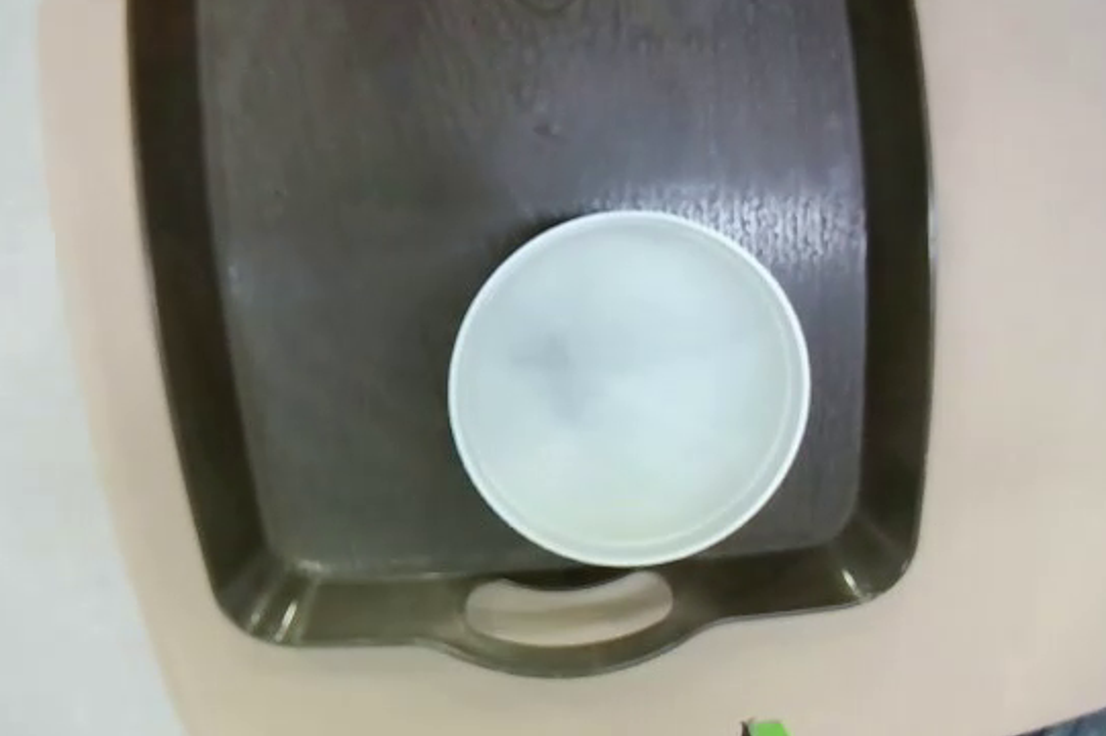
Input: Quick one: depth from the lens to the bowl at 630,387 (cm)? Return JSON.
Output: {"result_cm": 27.3}
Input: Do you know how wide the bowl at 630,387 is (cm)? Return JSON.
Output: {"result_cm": 13.7}
